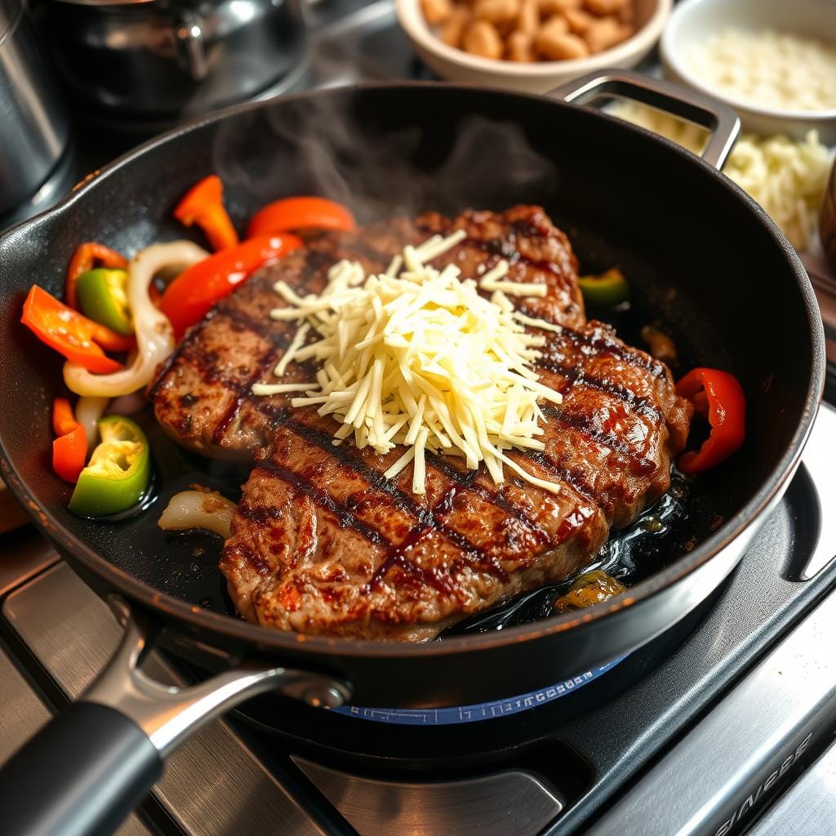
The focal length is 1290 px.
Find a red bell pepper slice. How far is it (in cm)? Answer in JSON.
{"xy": [220, 278], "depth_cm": 51.0}
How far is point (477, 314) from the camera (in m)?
0.449
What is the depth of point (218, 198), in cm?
53.7
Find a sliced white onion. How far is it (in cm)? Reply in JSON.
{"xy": [144, 324], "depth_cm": 49.3}
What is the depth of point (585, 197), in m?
0.534
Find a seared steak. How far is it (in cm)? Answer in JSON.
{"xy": [461, 516], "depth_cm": 41.9}
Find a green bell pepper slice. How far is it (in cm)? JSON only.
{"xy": [113, 471], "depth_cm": 46.0}
